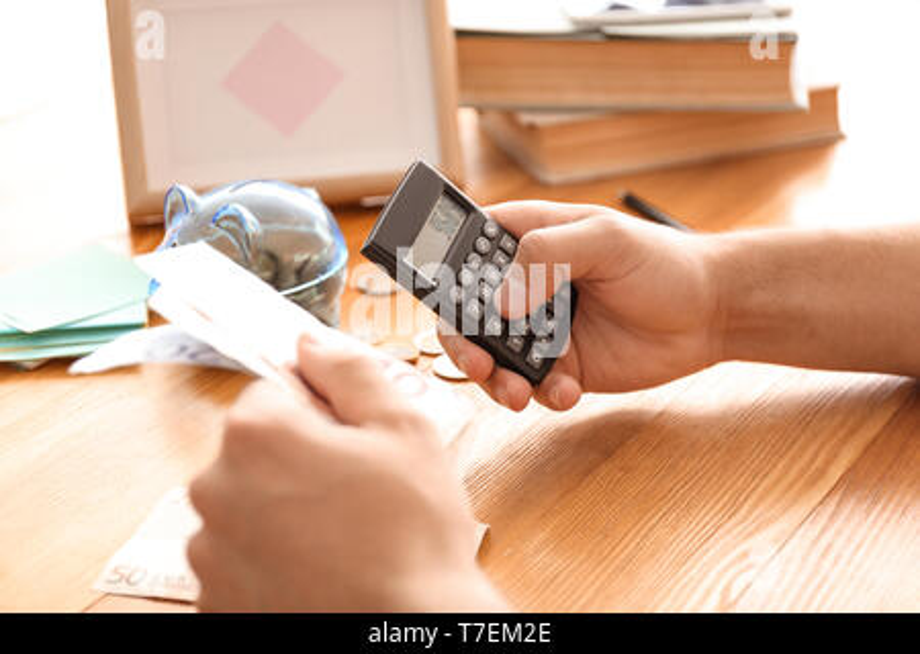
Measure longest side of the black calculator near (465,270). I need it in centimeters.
About 9.9 cm.
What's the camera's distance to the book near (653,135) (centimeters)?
About 97.5 cm.
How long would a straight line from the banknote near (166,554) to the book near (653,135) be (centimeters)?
About 45.8 cm.
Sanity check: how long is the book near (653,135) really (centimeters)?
About 20.2 cm.
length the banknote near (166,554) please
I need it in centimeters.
About 14.7 cm.
